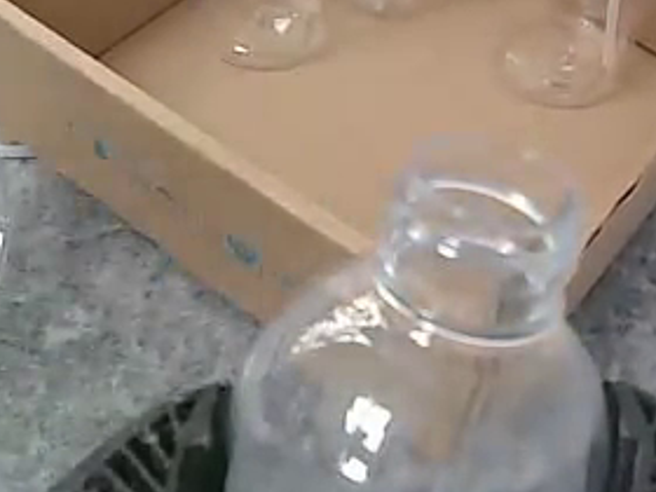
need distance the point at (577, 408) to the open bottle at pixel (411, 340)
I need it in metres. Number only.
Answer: 0.020
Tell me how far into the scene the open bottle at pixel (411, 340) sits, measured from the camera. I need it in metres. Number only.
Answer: 0.119
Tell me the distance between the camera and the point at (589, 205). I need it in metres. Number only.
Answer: 0.284
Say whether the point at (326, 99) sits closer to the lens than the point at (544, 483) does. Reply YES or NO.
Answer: NO
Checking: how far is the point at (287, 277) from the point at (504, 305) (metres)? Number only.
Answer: 0.120
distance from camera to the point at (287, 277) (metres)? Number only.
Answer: 0.234
